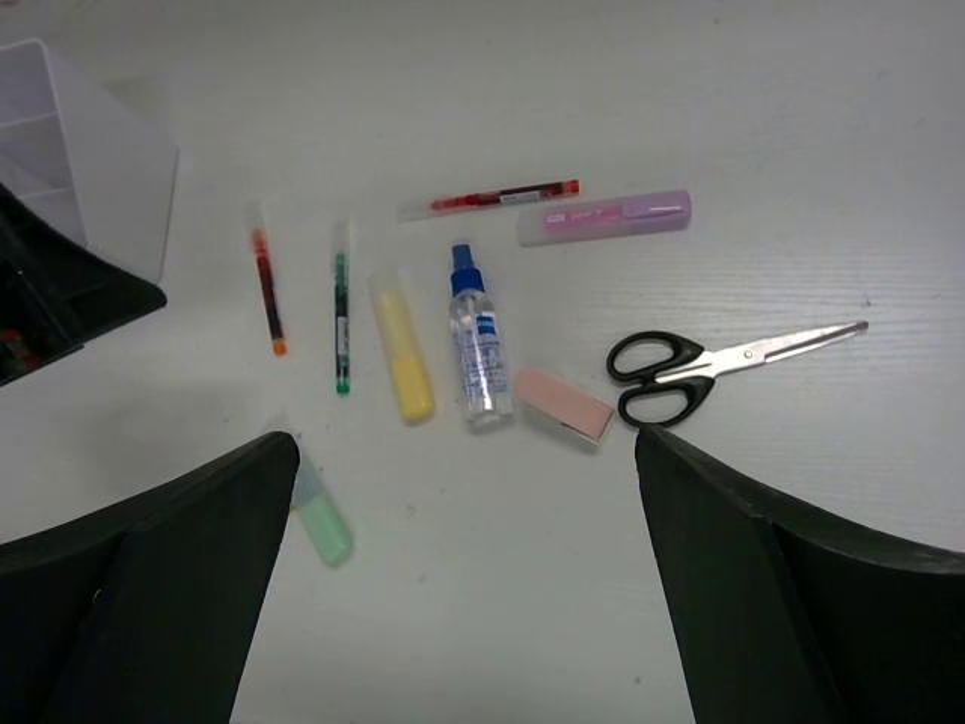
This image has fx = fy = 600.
Query: how far is the dark green pen away from the gripper tips
Result: 14.6 inches away.
Query: How far left/right must the TCP travel to sit in line with the scissors?
Result: Best guess: 5.4 inches to the right.
Query: Which way to the pink highlighter @ (652, 211) from the tool tip, left or right?
Result: Should be right.
